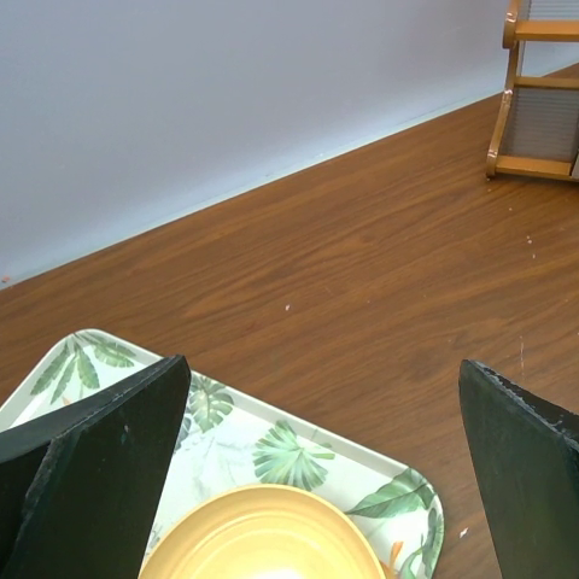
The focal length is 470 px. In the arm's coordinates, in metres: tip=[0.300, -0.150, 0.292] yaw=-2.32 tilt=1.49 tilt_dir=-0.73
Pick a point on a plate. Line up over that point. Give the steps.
Plate: pixel (258, 531)
Spot straight below the gripper: (400, 533)
Error right in the picture ≈ -0.110 m
Error up in the picture ≈ 0.003 m
Picture right, in the arm's axes = (cos(yaw), sin(yaw)) = (cos(-2.32), sin(-2.32)) = (-0.681, -0.732)
Picture up, in the arm's axes = (-sin(yaw), cos(yaw)) = (0.732, -0.681)
Move = error right * picture right + error up * picture up = -0.110 * (-0.681, -0.732) + 0.003 * (0.732, -0.681) = (0.077, 0.078) m
New position = tip + move = (0.300, -0.150) + (0.077, 0.078) = (0.377, -0.072) m
Length of the move = sqrt(0.077^2 + 0.078^2) = 0.110 m
Already lined up (within 0.02 m)? 0.110 >= 0.02, so no
